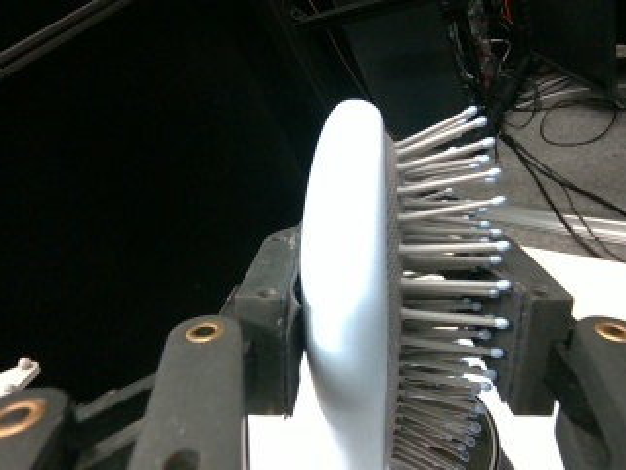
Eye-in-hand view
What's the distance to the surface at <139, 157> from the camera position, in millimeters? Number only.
1179

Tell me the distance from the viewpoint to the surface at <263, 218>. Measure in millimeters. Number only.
1533

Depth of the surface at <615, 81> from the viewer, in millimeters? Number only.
1324

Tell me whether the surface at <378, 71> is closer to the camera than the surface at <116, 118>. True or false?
false

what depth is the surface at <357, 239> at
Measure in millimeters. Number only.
70

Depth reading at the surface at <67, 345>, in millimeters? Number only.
1114

